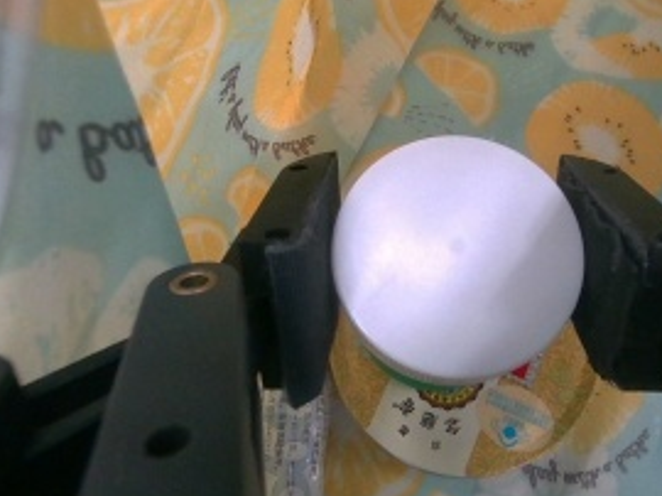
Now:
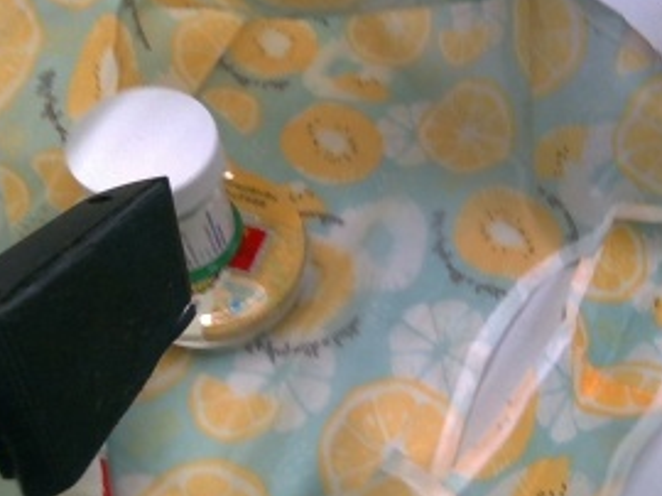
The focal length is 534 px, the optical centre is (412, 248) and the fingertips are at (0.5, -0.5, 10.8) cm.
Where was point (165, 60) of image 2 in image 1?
[370, 11]
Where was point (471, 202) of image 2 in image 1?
out of view
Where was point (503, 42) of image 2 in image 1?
out of view
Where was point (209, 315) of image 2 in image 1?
[473, 444]
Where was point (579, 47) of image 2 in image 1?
out of view
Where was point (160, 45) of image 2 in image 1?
out of view
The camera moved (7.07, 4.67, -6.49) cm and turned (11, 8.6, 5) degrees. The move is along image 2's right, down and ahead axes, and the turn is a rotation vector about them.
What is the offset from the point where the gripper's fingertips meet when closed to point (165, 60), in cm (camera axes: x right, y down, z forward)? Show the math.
Match in image 1: (370, 11)
Lens distortion: small
With the camera's turn undone = (370, 11) rotated by (-11, -8.6, -5) degrees = (277, 129)
Disparity in x = 277 - 165 = 112 px
Pixels from centre = 277 - 412 = -135 px
Depth = (focal length * move right - pixels from centre * move ahead) / disparity = (534 * 7.07 - (-135) * (-6.49)) / 112 = (3775.38 - 876.15) / 112 = 2899.23 / 112 = 25.9 cm
Right of the camera = (x - centre x) * depth / focal length = (165 - 412) * 25.9 / 534 = -12.0 cm
Down from the camera = (y - centre y) * depth / focal length = (60 - 248) * 25.9 / 534 = -9.1 cm
From the fingertips = (right, down, depth) - fingertips = (-12.0, -9.1, 25.9) - (0.5, -0.5, 10.8) = (-12.5, -8.6, 15.1) cm
If I closed now, would that point be between the fingertips? no
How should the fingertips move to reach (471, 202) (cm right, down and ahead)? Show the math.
Match in image 1: out of view, so can't triangulate
Depth by eye: about 24.1 cm
Right of the camera = (x - centre x) * depth / focal length = (471 - 412) * 24.1 / 534 = 2.7 cm
Down from the camera = (y - centre y) * depth / focal length = (202 - 248) * 24.1 / 534 = -2.1 cm
From the fingertips = (right, down, depth) - fingertips = (2.7, -2.1, 24.1) - (0.5, -0.5, 10.8) = (2.2, -1.6, 13.3) cm
If I closed now, would that point be between the fingertips? no
